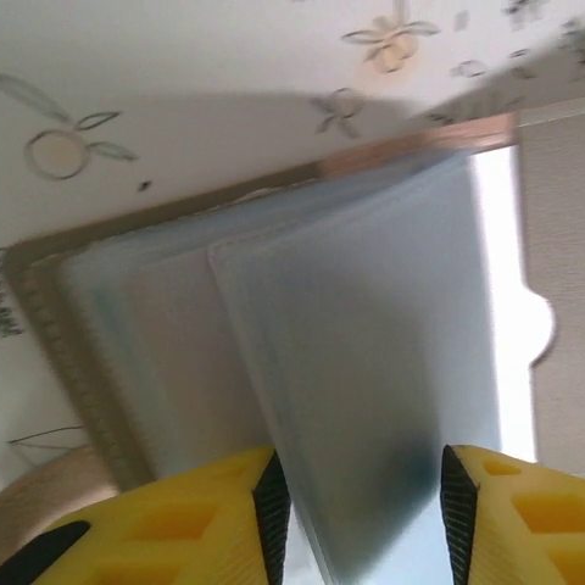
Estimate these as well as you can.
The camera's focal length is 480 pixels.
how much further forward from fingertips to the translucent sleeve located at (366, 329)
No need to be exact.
1 cm
